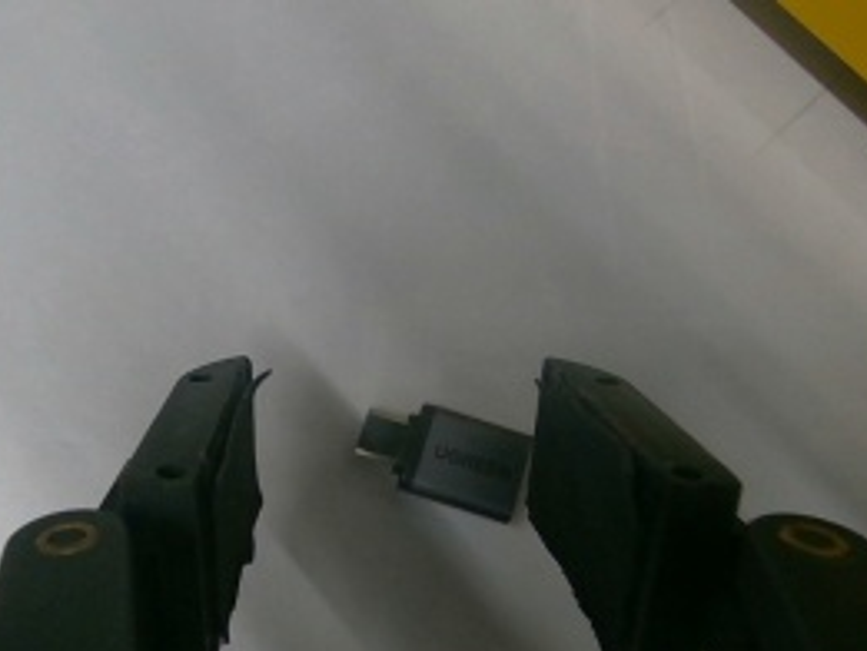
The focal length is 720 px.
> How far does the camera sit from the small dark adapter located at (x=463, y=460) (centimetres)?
11.4 cm
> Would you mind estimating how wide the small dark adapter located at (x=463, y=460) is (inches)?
0.5 in
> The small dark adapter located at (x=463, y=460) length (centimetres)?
2.7 cm
